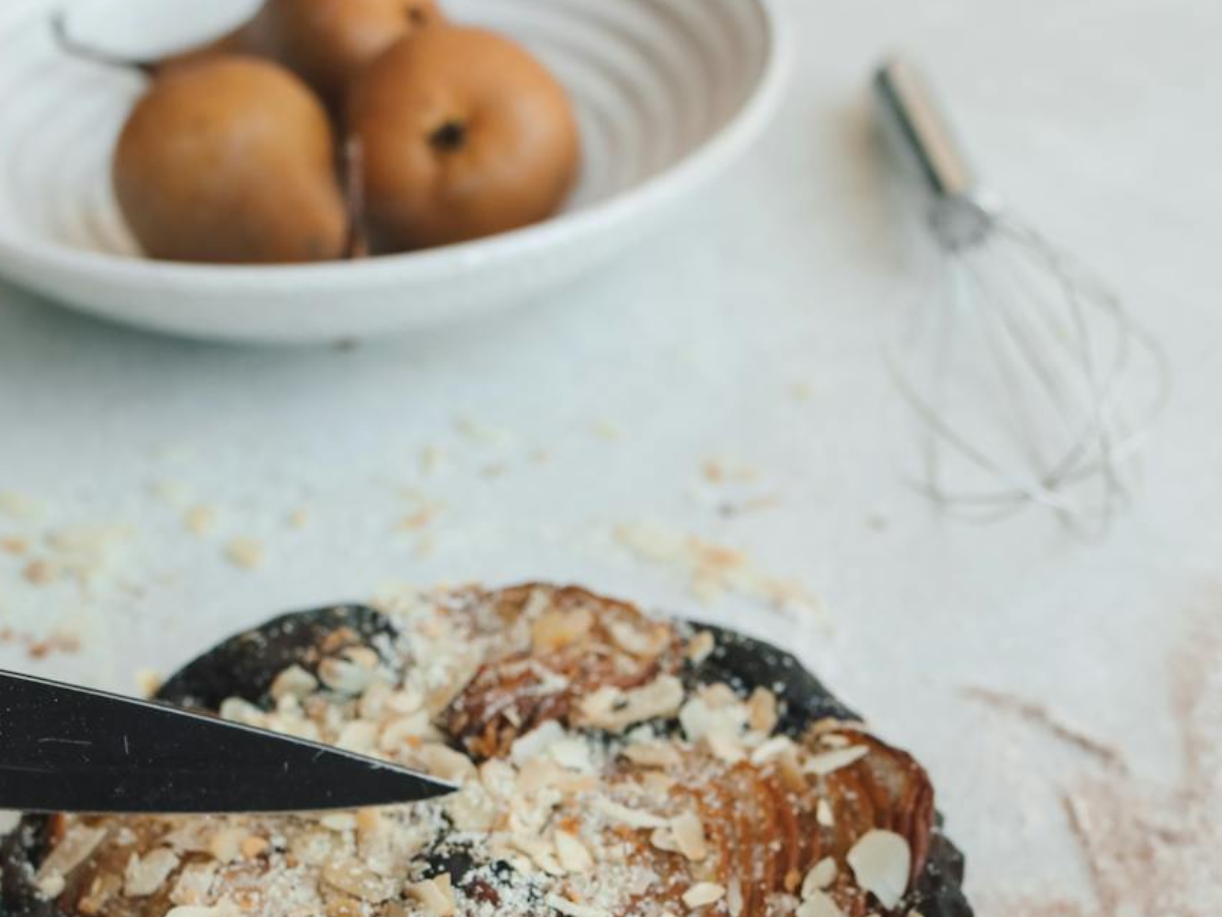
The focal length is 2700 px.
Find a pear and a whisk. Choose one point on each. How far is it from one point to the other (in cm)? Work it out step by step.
Pear: at (314, 16), depth: about 73.9 cm
Whisk: at (1013, 348), depth: about 78.2 cm
Offset in the image plane: about 21.6 cm
Depth offset = 78.2 - 73.9 = 4.3 cm
Total distance = sqrt(offset in the image plane^2 + depth offset^2) = sqrt(21.6^2 + 4.3^2) = 22.0 cm
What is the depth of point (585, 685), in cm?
59.3
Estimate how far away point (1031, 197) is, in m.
0.84
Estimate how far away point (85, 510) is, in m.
0.73
